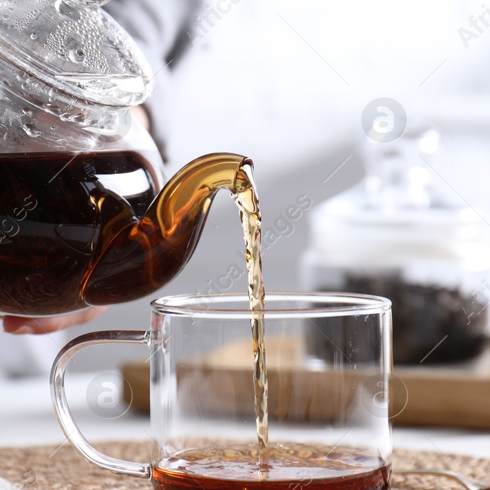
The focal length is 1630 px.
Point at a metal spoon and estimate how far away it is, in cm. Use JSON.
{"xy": [489, 488], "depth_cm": 71.3}
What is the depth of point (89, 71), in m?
0.644
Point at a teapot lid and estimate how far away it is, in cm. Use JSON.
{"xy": [61, 29], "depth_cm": 65.3}
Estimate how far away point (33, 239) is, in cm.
67.3
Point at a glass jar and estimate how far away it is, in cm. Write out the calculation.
Position in the image: (407, 254)
Endpoints: (363, 152), (462, 359)
Size in pixels = √((462 - 363)² + (359 - 152)²) = 229 px
Physical size ≈ 15.6 cm
Depth = focal length · physical size / size in pixels = 1630 · 15.6 / 229 = 111.0 cm
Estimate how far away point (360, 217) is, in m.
1.128
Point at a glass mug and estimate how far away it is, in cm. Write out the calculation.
Position in the image: (224, 422)
Endpoints: (56, 399), (389, 422)
Size in pixels = √((389 - 56)² + (422 - 399)²) = 334 px
Physical size ≈ 13.4 cm
Depth = focal length · physical size / size in pixels = 1630 · 13.4 / 334 = 65.4 cm
